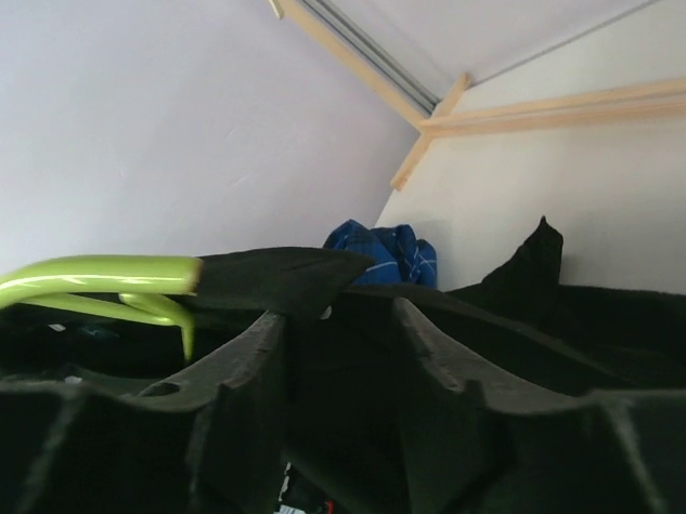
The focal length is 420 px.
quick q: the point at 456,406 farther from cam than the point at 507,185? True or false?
false

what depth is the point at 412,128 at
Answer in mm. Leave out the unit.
984

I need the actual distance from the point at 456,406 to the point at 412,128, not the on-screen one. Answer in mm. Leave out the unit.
984

